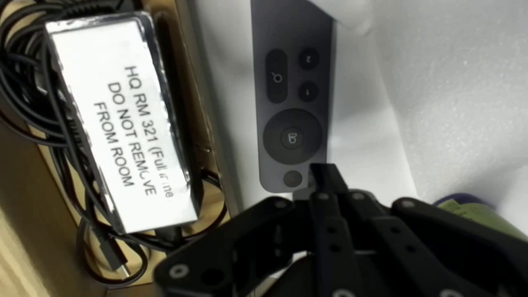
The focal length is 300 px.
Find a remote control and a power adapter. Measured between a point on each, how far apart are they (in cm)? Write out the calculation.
Remote control: pixel (294, 97), depth ≈ 18.8 cm
Power adapter: pixel (124, 124), depth ≈ 14.3 cm
Offset across the image ≈ 8.7 cm
Depth offset = 18.8 - 14.3 = 4.5 cm
Total distance = sqrt(offset across the image^2 + depth offset^2) = sqrt(8.7^2 + 4.5^2) = 9.8 cm
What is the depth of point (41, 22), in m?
0.153
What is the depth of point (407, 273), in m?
0.078
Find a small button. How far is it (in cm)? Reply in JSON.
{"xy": [293, 179], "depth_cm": 20.9}
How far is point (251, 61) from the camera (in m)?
0.182
